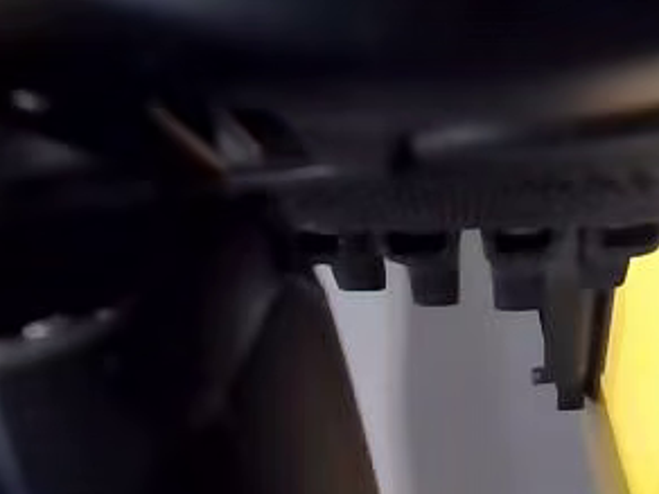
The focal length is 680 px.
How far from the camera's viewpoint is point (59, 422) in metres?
0.051

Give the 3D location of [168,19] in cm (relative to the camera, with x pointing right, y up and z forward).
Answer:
(-1.1, 1.5, 5.3)

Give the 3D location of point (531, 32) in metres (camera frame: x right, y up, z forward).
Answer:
(0.014, 0.015, 0.051)

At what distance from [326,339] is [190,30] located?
0.111 feet

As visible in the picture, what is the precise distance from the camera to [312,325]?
7.1 cm

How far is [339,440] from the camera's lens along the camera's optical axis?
7.3 centimetres

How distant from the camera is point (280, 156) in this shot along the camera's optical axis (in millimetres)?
62

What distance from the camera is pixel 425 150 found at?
0.060 m

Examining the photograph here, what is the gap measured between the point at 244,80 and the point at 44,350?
0.025 metres

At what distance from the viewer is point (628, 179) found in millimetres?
61

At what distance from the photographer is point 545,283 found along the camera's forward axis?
0.386 feet

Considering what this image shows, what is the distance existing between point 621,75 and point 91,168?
0.145 feet

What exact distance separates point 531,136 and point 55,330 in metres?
0.040

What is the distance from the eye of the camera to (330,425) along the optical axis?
0.072 meters

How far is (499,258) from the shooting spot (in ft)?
0.369

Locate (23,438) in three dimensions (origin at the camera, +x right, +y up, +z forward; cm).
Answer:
(-2.2, -1.4, 5.0)
